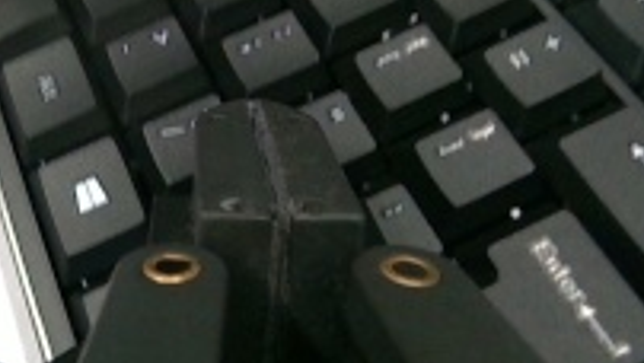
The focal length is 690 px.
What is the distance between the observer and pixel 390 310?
0.220ft

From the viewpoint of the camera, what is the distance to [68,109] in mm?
118

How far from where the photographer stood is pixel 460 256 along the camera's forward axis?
0.111 m

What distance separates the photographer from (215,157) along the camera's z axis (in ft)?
0.273

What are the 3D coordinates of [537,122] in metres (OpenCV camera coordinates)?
(0.033, -0.010, 0.119)

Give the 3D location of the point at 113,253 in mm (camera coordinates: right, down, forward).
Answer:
(-34, 12, 110)

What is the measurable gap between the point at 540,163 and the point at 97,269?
0.072 metres

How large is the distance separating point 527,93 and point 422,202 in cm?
2.5

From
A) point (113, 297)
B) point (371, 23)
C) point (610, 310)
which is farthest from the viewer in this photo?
point (371, 23)

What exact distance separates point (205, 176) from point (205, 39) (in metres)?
0.054

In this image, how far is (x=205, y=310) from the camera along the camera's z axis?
6.3cm

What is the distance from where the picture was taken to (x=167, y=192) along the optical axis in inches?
4.42

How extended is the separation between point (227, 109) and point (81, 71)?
4.1cm

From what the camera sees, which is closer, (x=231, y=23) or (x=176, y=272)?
(x=176, y=272)

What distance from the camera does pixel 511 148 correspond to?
0.377 ft

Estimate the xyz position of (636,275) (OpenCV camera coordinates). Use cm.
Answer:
(4.3, 1.3, 11.0)

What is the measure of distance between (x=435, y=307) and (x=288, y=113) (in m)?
0.036

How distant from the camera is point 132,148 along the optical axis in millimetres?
119

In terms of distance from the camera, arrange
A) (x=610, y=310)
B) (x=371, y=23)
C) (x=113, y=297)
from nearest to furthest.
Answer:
(x=113, y=297), (x=610, y=310), (x=371, y=23)

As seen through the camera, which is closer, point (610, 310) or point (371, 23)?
point (610, 310)

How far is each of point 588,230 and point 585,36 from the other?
36mm

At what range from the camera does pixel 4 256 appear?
0.124 metres

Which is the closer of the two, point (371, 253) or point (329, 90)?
point (371, 253)
